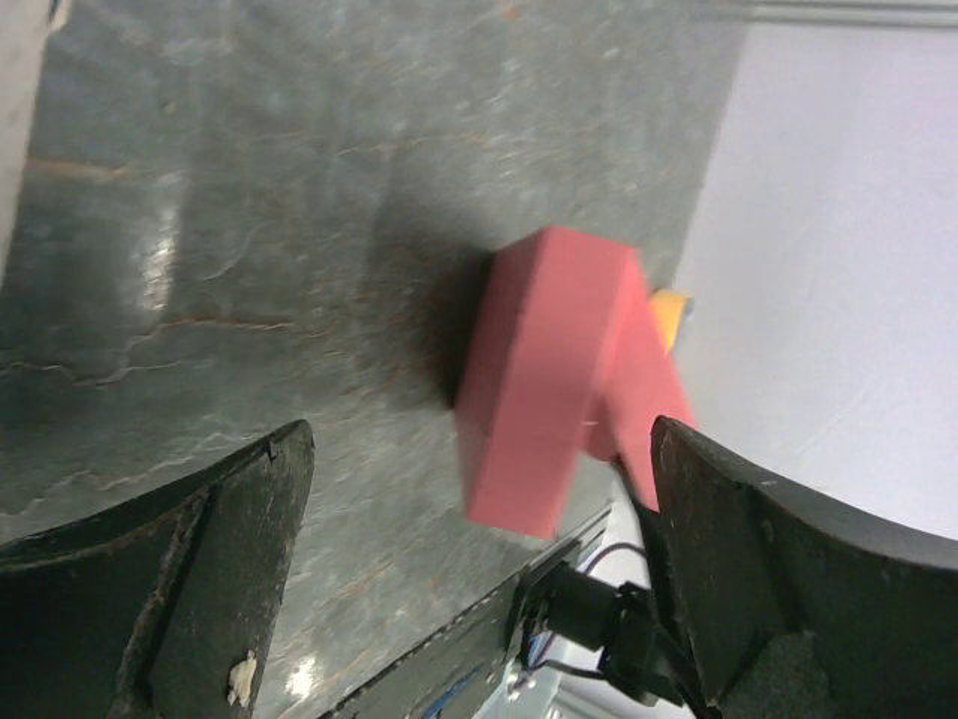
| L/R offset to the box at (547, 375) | Right 2 centimeters. |
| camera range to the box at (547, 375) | 15 centimeters. |
